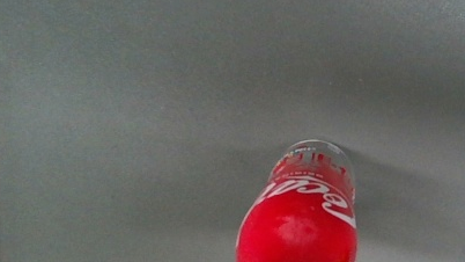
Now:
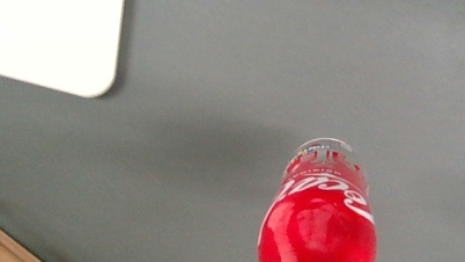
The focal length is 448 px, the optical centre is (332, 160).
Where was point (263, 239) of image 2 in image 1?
moved
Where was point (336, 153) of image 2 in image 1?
moved
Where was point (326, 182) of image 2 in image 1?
moved
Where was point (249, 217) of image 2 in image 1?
out of view
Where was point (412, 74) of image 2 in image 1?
out of view
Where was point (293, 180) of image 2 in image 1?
moved
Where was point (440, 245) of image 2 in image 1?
out of view
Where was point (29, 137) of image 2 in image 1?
out of view
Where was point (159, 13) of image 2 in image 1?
out of view
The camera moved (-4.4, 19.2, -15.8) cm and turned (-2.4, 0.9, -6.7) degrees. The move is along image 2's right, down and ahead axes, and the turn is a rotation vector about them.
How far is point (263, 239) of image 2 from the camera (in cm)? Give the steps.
Match in image 1: it moved, so can't triangulate
Depth: about 17.7 cm
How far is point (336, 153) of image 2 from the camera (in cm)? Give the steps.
Match in image 1: it moved, so can't triangulate
Depth: about 24.4 cm
